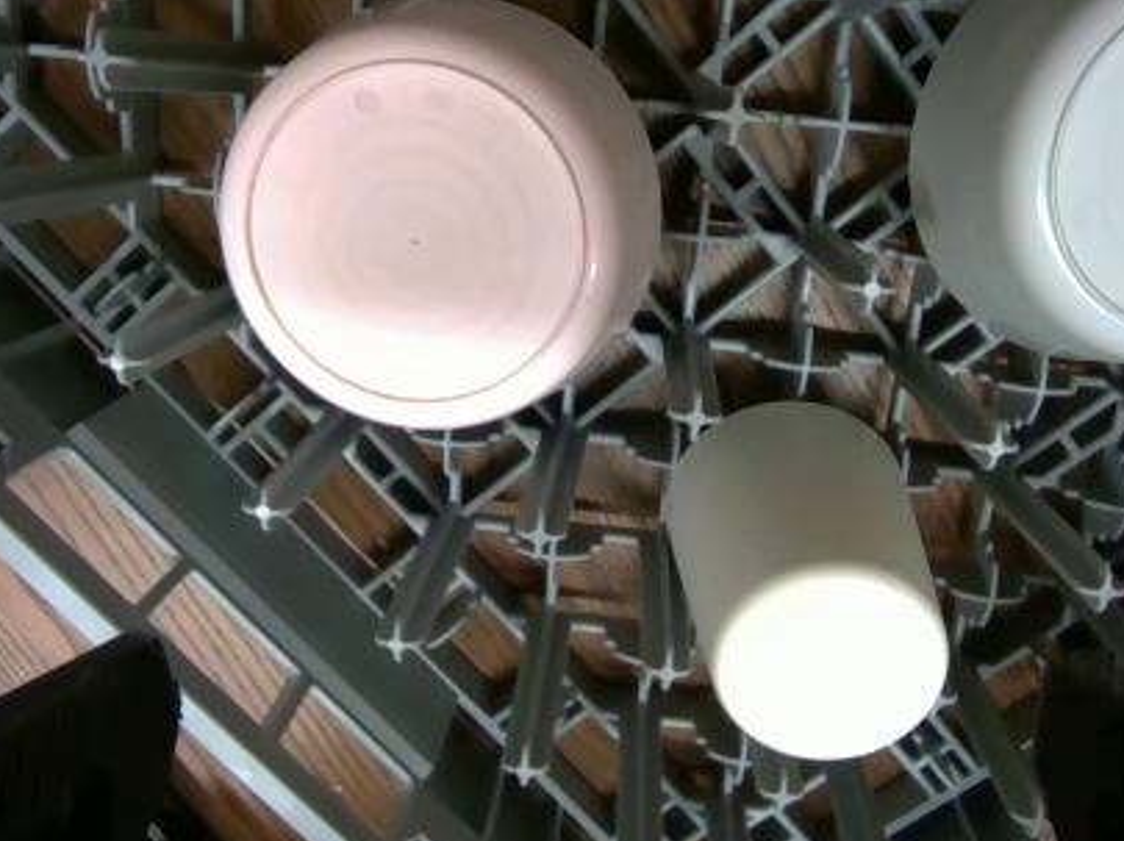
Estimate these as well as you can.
[request] Quick question, how long is the white cup near (795, 542)? Answer in a sentence.
[reply] I make the white cup near (795, 542) about 3.9 inches.
[request] What width must the gripper clear to close on the white cup near (795, 542)? Tell me briefly.
[reply] Around 2.4 inches across.
[request] distance camera the white cup near (795, 542)
Answer in a sentence.
[reply] It's about 8.5 inches away.
